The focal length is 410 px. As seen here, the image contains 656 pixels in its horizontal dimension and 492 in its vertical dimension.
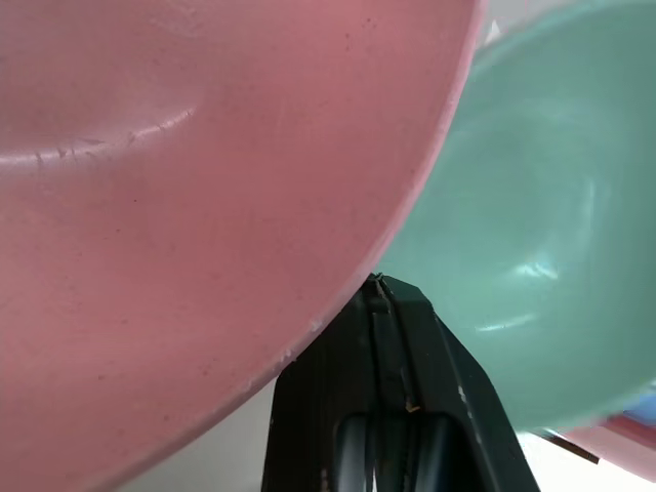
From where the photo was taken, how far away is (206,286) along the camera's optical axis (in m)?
0.076

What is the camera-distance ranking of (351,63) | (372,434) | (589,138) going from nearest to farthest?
(372,434), (351,63), (589,138)

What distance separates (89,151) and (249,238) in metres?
0.049

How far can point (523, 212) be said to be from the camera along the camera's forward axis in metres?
0.132

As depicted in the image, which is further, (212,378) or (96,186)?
(96,186)

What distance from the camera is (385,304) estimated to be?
0.227 feet

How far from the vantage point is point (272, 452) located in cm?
5.6

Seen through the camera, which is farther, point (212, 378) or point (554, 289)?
point (554, 289)

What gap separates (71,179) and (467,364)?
9.4 centimetres

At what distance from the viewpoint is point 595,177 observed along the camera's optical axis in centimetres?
12.6

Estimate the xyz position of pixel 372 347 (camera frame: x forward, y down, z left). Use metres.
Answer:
(0.064, 0.016, -0.008)

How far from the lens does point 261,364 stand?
62 millimetres

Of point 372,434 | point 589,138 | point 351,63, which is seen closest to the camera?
point 372,434

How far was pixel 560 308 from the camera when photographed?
14.0cm

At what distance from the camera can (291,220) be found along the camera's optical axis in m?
0.078

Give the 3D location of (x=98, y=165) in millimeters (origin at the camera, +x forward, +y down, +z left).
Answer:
(96, -19, 53)

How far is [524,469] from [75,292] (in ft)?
0.276

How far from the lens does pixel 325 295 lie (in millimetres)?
67

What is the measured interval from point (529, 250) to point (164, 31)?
0.128 metres

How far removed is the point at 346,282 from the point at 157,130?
67 millimetres

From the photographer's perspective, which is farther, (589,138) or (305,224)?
(589,138)

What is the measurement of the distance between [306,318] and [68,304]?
0.161 ft

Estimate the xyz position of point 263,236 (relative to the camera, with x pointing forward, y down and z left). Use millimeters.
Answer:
(79, -2, 11)
